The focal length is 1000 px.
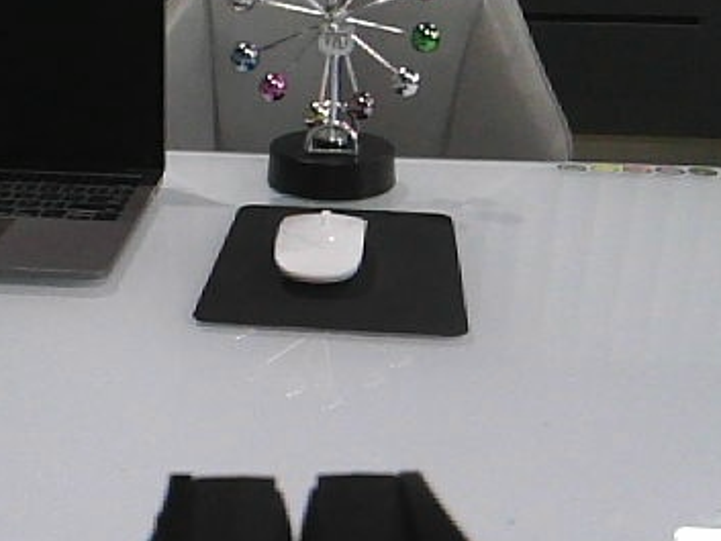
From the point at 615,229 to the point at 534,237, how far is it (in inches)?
2.58

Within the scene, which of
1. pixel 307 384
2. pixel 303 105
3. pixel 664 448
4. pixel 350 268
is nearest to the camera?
pixel 664 448

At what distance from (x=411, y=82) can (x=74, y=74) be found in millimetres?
270

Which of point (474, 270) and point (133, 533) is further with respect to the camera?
point (474, 270)

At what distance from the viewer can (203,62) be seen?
1.02 meters

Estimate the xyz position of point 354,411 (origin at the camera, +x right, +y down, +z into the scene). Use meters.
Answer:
(-0.003, 0.071, 0.506)

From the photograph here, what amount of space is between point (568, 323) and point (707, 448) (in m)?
0.14

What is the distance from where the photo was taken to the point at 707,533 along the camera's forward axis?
0.43 m

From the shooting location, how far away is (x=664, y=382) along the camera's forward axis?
550mm

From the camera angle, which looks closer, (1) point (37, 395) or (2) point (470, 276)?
(1) point (37, 395)

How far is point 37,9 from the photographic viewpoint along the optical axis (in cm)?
78.0

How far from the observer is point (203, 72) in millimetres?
1018

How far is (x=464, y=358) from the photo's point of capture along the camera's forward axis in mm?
563

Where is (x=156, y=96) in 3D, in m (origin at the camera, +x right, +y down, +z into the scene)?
(-0.164, -0.140, 0.801)

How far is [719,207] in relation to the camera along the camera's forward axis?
819mm

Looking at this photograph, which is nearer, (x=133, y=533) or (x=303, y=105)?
(x=133, y=533)

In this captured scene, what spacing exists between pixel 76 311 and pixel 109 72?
0.901 ft

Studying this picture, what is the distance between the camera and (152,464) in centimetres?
45.3

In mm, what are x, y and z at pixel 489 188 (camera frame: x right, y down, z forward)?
(105, -67, 839)

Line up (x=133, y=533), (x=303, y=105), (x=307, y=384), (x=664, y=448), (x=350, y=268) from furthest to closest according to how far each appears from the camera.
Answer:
(x=303, y=105), (x=350, y=268), (x=307, y=384), (x=664, y=448), (x=133, y=533)

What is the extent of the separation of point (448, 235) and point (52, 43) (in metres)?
0.35

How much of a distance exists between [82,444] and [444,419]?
176 mm

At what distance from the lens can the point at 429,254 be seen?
0.70 meters
